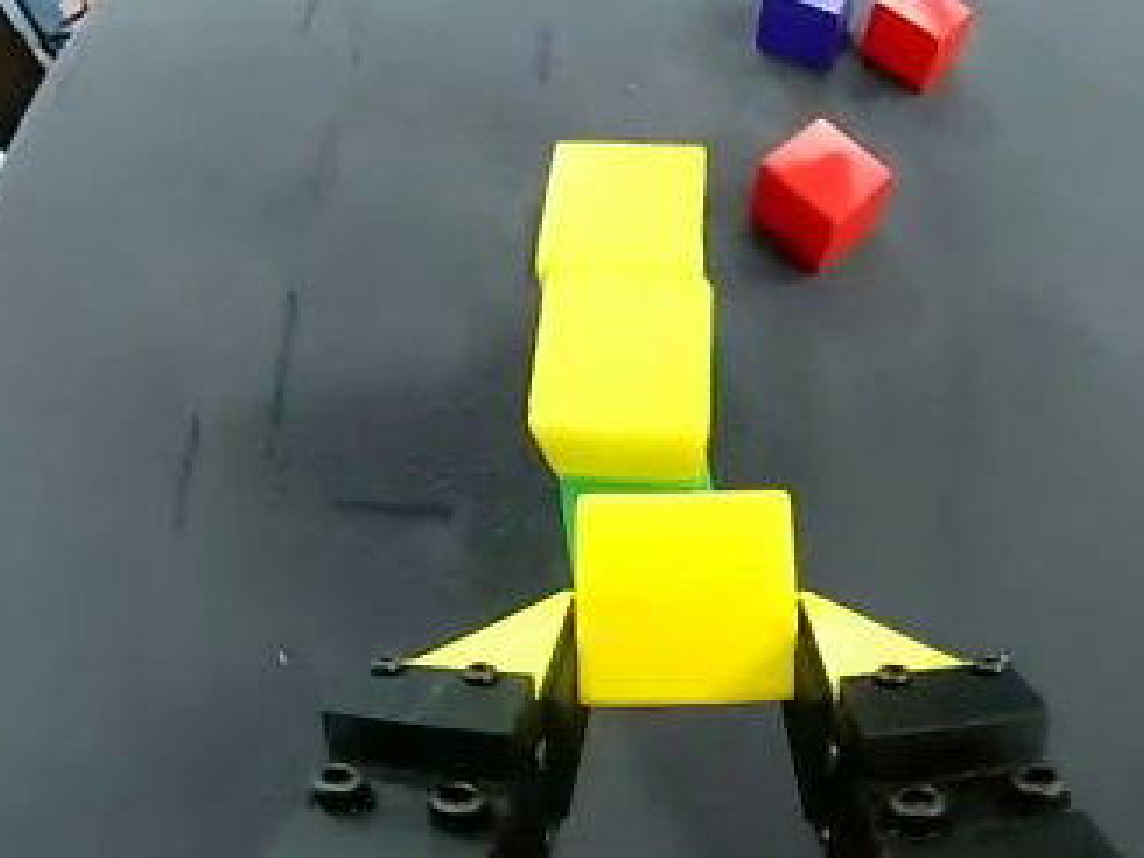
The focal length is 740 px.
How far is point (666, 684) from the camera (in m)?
0.094
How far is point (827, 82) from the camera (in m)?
0.276
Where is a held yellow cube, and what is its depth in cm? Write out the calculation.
Pixel: (683, 600)
Edge pixels: (575, 598), (799, 598)
Size in pixels = 799 − 575 = 224 px
True size ≈ 3.2 cm
Distance from the camera = focal length × true size ÷ size in pixels = 740 × 3.2 ÷ 224 = 10.6 cm
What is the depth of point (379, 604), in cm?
18.7
